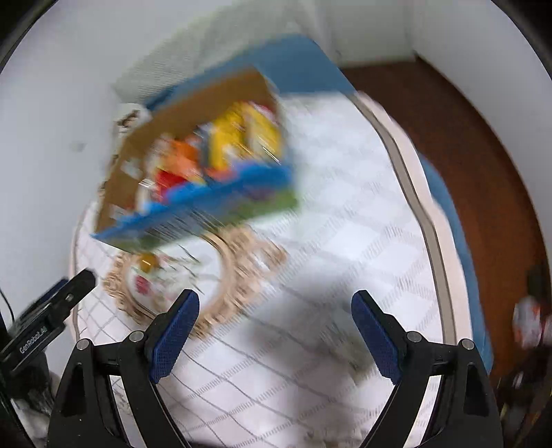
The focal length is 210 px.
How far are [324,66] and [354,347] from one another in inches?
44.63

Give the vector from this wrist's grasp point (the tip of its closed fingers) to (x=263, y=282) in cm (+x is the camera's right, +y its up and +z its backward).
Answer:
(-1.5, -2.7, -14.2)

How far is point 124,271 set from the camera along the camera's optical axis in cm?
33.7

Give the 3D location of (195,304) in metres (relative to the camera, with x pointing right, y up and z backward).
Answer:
(-0.043, -0.039, -0.105)

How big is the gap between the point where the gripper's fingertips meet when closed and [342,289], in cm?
13.4

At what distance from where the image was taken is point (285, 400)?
0.213 metres

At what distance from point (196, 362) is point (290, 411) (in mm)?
159

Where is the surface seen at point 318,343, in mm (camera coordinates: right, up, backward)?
(53, -134, -230)

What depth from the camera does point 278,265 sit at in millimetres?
271

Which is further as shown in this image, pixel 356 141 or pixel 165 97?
pixel 165 97

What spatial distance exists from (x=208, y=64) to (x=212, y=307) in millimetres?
1658

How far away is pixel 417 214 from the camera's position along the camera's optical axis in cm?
23.2

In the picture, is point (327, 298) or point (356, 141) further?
point (356, 141)

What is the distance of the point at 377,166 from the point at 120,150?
47.3cm

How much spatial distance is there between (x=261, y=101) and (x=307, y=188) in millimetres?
221

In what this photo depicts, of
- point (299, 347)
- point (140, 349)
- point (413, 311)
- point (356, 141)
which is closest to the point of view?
point (140, 349)

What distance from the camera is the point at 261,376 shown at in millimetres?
238

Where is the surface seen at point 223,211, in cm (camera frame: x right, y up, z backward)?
(-6.7, 2.8, -27.1)

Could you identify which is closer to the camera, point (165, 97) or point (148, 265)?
point (148, 265)

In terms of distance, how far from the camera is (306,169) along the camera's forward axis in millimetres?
296

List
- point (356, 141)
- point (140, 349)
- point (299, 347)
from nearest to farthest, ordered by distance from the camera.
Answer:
1. point (140, 349)
2. point (299, 347)
3. point (356, 141)

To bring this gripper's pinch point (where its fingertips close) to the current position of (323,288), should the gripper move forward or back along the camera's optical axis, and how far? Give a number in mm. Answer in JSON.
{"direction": "forward", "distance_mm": 114}

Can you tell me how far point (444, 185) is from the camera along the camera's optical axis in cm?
25.0

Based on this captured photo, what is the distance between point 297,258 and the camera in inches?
10.39

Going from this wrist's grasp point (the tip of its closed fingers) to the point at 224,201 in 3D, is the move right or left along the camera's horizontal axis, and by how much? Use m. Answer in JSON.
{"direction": "left", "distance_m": 0.060}

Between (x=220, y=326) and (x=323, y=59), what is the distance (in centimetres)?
122.2

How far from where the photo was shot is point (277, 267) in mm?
270
